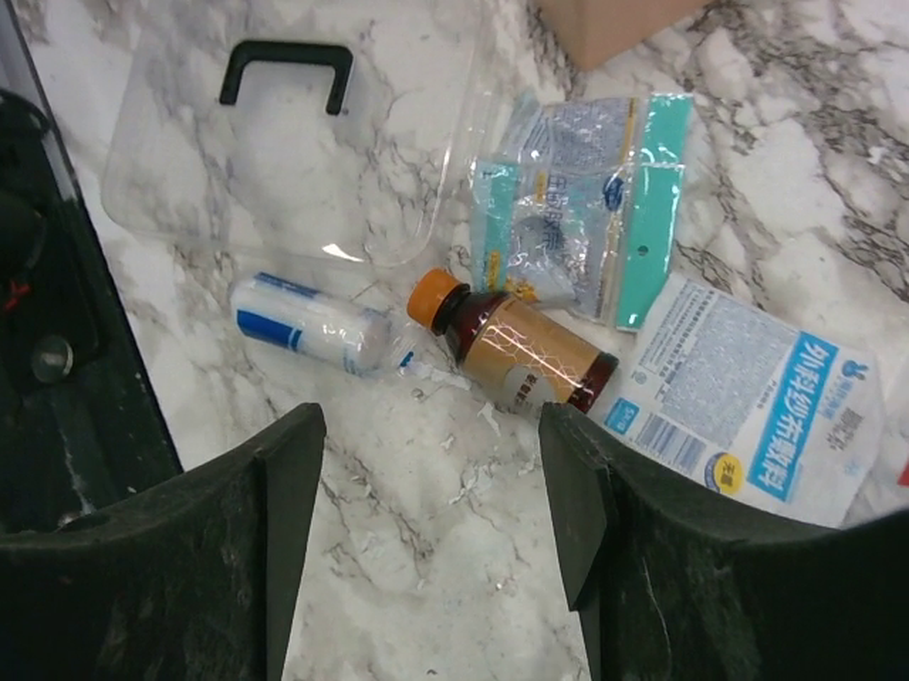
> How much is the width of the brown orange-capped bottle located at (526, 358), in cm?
About 4 cm.
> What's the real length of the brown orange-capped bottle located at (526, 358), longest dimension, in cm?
About 10 cm.
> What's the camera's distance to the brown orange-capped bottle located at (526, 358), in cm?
About 24 cm.
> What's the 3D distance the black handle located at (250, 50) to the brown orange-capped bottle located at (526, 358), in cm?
About 24 cm.
